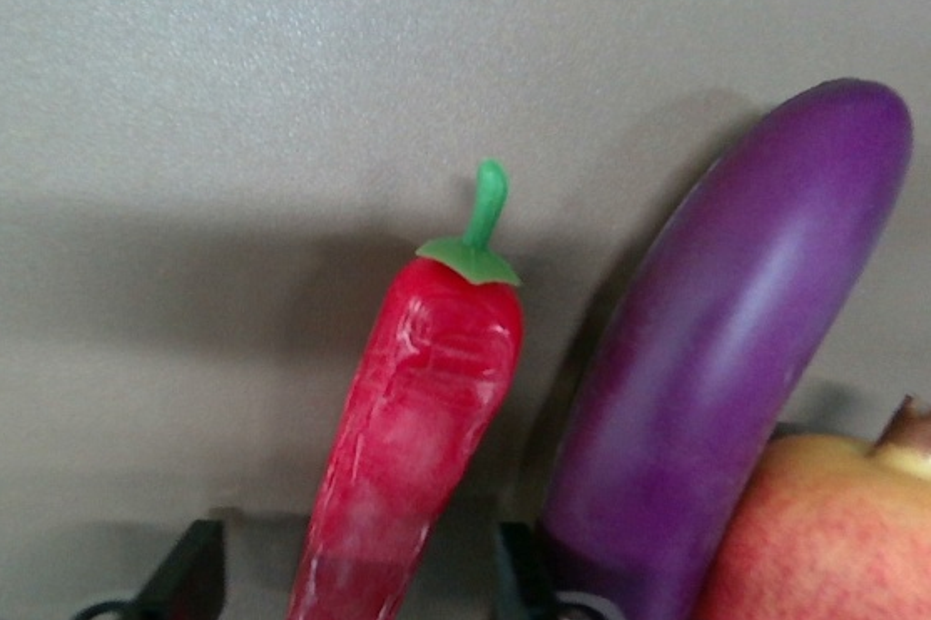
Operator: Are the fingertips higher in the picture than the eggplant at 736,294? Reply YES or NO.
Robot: NO.
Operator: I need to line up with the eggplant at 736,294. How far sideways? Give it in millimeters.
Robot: Roughly 73 mm right.
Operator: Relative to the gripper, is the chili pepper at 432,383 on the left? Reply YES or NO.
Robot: NO
